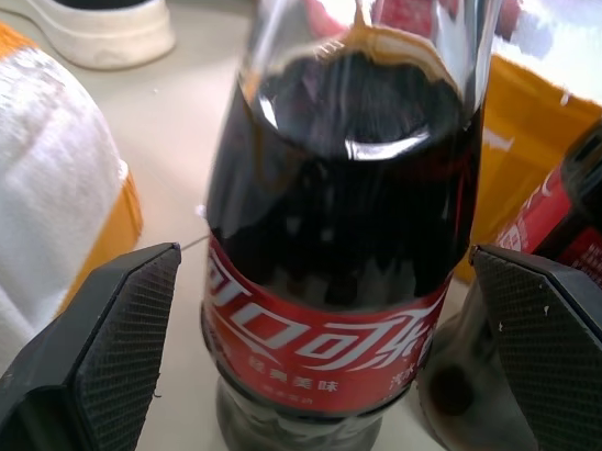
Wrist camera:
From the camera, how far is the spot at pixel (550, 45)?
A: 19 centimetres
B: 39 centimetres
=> A: 19 centimetres
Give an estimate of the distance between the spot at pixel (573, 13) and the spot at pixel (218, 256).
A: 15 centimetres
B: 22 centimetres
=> B: 22 centimetres
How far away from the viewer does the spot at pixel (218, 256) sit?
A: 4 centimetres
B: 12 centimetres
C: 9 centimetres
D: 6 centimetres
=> C: 9 centimetres
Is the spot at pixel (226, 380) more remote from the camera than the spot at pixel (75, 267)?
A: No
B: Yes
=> A: No
